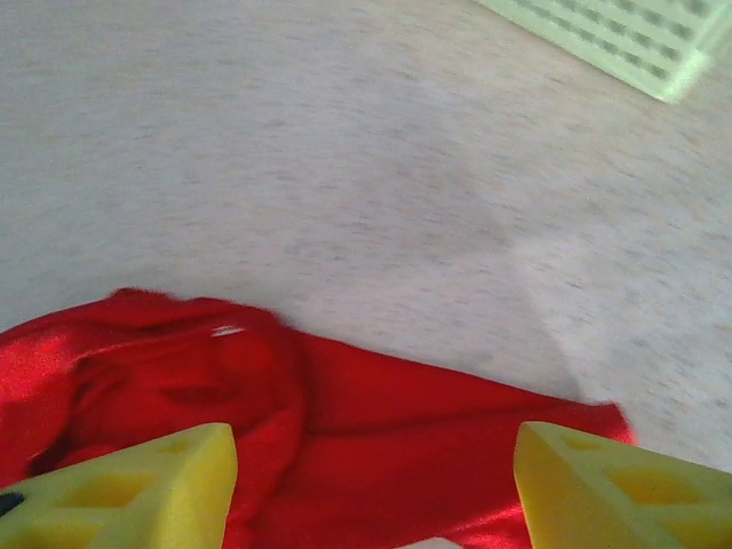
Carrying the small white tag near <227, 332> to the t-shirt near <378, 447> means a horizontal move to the right in the frame.
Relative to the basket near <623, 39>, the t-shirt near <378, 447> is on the left in the image.
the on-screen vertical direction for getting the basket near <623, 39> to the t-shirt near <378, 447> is down
